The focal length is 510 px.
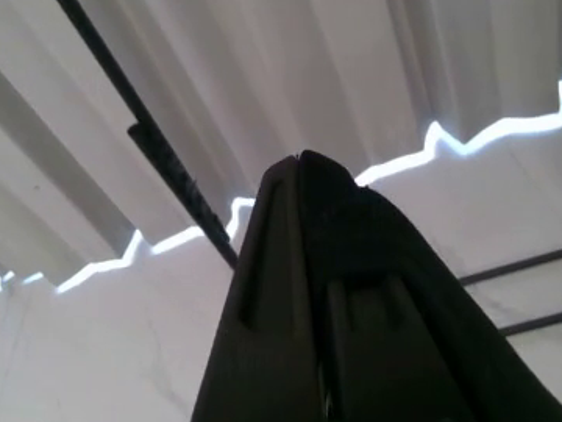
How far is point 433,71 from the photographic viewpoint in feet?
4.136

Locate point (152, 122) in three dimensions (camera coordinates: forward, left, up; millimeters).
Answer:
(700, 181, 124)

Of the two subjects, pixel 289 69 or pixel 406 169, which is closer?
pixel 289 69

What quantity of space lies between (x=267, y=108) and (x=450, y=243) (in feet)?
1.837

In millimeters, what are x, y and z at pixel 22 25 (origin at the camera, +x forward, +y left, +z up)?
(1039, 553, 396)

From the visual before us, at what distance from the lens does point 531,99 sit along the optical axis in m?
1.337

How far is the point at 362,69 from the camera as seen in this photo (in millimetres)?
1237

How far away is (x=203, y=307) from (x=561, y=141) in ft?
3.378

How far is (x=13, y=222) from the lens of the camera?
4.629 ft

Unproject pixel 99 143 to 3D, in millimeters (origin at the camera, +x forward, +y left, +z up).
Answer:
(1271, 465, 174)

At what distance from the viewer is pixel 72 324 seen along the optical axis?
58.66 inches

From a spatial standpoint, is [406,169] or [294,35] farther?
[406,169]

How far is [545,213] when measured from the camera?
122.3 cm

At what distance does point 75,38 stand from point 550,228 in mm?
1154

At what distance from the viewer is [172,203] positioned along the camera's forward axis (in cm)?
144.2

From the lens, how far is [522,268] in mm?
1153

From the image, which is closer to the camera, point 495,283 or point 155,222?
point 495,283

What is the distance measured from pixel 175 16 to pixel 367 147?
24.49 inches

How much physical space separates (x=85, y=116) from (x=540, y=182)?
1.134 meters

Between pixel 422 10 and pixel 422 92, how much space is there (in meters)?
0.232

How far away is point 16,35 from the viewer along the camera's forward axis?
41.36 inches
